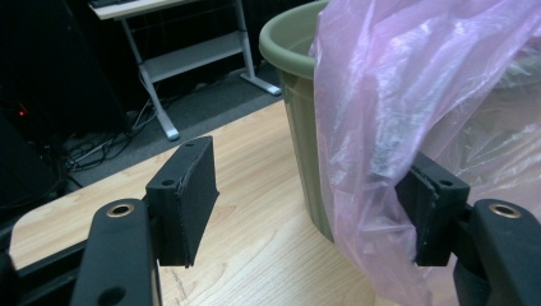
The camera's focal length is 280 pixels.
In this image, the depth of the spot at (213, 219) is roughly 330mm.
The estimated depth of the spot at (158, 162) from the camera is 436mm.
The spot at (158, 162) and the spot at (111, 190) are 76mm apart.
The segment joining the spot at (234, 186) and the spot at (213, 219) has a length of 56mm.
